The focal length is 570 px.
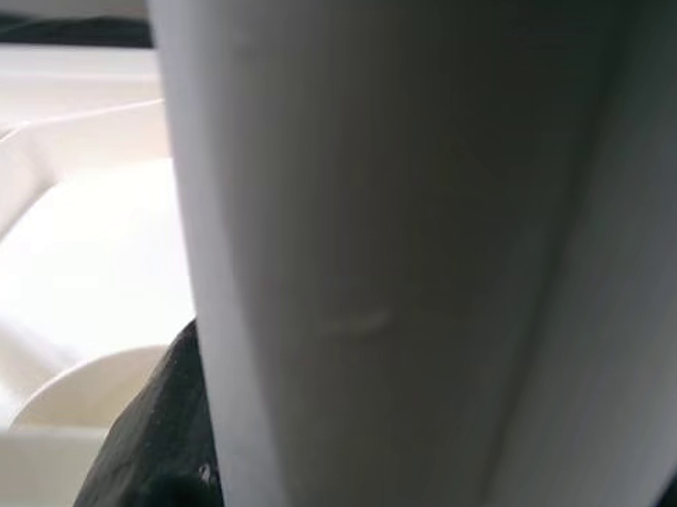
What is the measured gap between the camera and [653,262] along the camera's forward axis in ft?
0.163

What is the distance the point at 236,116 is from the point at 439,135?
0.019m

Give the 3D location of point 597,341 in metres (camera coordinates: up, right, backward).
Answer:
(-0.008, 0.024, -0.052)

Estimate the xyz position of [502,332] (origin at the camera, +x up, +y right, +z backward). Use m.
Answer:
(-0.007, 0.015, -0.051)

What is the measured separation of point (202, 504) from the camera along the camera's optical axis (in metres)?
0.059

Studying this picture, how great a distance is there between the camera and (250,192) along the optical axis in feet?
0.172

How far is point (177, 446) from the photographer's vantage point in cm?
6.0

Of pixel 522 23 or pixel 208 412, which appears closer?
pixel 522 23

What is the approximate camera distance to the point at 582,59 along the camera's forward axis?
4.1cm

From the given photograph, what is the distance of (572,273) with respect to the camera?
1.92 inches

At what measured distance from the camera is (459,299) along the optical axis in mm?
49

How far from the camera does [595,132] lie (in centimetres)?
4.3

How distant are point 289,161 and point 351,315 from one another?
0.049ft

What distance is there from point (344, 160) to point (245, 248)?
0.047 feet

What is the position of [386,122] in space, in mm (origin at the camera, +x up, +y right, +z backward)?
(10, 4, -44)

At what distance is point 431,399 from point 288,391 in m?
0.014

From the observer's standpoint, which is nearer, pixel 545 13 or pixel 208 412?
pixel 545 13

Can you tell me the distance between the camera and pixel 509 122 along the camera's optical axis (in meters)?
0.043
